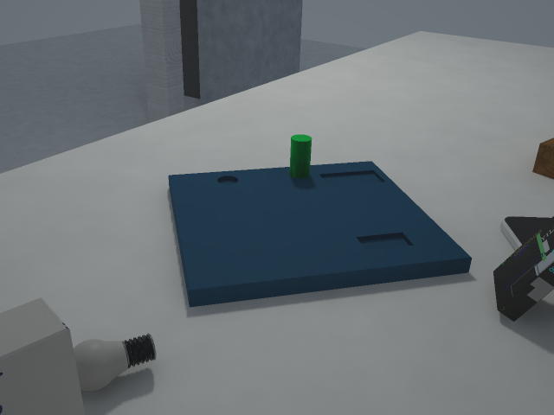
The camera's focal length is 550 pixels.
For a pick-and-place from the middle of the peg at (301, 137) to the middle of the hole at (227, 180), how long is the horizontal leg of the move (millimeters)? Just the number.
62
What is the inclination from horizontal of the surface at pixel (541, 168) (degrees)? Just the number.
90
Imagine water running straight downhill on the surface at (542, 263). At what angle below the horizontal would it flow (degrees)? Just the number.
61
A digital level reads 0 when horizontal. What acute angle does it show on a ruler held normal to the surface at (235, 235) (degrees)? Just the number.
90
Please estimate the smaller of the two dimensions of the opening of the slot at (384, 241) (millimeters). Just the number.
18
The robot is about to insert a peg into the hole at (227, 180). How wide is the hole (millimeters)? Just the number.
17
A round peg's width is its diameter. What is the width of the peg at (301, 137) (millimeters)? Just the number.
17
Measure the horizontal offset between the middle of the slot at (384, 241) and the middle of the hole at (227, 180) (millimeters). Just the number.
147
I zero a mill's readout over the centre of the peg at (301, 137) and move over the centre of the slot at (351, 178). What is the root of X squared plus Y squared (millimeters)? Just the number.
45
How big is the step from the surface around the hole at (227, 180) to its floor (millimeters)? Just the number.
4
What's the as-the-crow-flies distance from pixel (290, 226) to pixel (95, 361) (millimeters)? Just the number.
174
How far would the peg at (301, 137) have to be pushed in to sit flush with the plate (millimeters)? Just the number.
33
